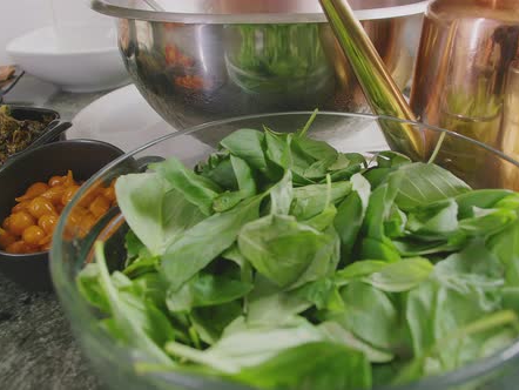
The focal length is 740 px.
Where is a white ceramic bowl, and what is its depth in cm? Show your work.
Position in the image: (72, 56)
Edge pixels: (7, 46), (123, 65)
Span in pixels = sqrt((123 - 7)**2 + (65 - 46)**2) = 118 px
Physical span ~ 18.1 cm
Distance = focal length * physical span / span in pixels = 740 * 18.1 / 118 = 113.5 cm
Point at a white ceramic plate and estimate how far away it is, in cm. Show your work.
Position in the image: (120, 120)
Edge pixels: (72, 120), (174, 129)
Span in pixels = sqrt((174 - 72)**2 + (129 - 120)**2) = 102 px
Physical span ~ 12.6 cm
Distance = focal length * physical span / span in pixels = 740 * 12.6 / 102 = 91.4 cm
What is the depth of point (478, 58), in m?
0.636
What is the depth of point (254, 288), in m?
0.510
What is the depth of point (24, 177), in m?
0.737
